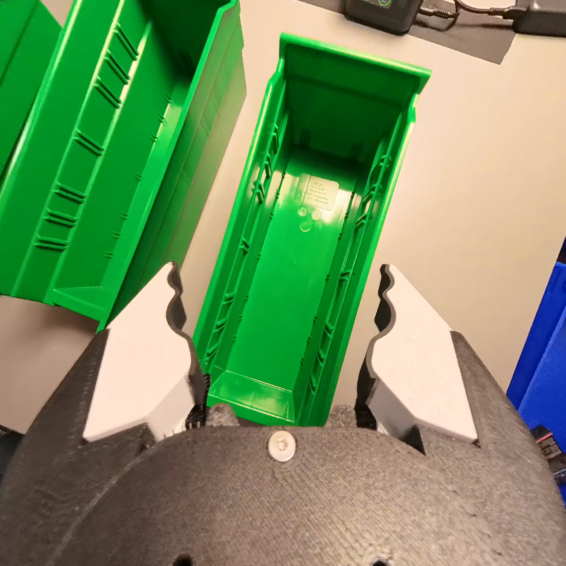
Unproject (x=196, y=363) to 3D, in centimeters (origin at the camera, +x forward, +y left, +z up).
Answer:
(7.3, 2.6, -2.5)

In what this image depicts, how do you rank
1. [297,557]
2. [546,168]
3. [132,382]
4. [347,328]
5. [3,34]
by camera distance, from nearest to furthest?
[297,557] < [132,382] < [347,328] < [3,34] < [546,168]

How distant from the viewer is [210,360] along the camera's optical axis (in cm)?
20.3

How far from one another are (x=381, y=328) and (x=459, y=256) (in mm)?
215

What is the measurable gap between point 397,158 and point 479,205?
16.2 centimetres

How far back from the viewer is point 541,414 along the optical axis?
1.096ft

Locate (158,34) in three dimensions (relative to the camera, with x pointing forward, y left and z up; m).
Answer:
(0.227, 0.119, 0.237)

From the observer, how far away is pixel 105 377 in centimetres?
6.7

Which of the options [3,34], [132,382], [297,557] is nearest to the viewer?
[297,557]

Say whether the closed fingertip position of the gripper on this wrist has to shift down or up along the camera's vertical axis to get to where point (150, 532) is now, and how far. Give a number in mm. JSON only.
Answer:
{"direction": "down", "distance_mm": 56}

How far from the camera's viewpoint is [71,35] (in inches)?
6.73

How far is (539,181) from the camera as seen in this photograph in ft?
0.82

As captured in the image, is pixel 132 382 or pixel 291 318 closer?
pixel 132 382

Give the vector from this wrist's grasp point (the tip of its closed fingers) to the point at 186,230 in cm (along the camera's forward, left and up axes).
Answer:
(8.9, 9.7, 3.9)

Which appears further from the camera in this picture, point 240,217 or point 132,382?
point 240,217

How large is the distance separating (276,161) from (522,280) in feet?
0.93

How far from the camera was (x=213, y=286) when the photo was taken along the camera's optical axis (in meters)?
0.16

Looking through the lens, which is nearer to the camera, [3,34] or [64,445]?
[64,445]

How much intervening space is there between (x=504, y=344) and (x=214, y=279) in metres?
0.30

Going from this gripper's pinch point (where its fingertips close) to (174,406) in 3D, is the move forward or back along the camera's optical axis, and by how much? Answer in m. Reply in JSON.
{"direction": "back", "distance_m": 0.088}

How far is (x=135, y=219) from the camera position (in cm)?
26.8

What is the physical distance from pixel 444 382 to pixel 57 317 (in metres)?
0.37

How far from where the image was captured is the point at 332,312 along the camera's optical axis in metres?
0.20

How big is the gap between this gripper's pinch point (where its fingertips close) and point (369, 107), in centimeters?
15.2

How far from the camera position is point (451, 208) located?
0.837ft

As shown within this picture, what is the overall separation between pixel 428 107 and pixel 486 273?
0.19m

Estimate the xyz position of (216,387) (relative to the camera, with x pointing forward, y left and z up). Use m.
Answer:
(0.225, 0.063, -0.099)
